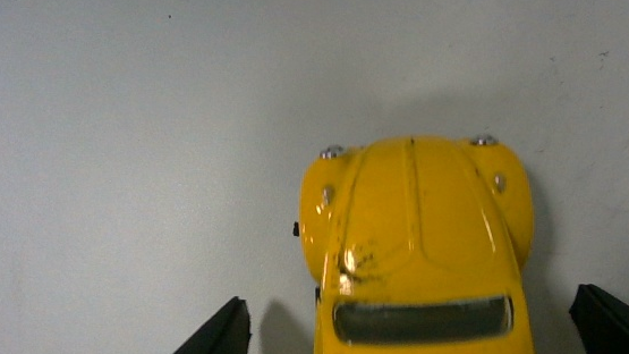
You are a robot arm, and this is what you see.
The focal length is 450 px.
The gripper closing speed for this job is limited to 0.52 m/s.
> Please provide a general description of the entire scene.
A glossy yellow toy car with a rounded body rests on a plain, pale grey surface and is partly cut off by the bottom edge of the view. Dark gripper fingertips are visible on either side of it. A few small dark marks can be seen on the otherwise bare surface.
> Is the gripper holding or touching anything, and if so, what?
The gripper does not appear to be holding or touching anything.
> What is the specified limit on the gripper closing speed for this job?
The gripper closing speed is limited to 0.52 m/s.
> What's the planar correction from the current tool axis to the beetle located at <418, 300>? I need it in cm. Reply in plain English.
0.3cm right and 1.6cm up.
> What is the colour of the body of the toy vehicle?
The body of the toy vehicle is yellow.
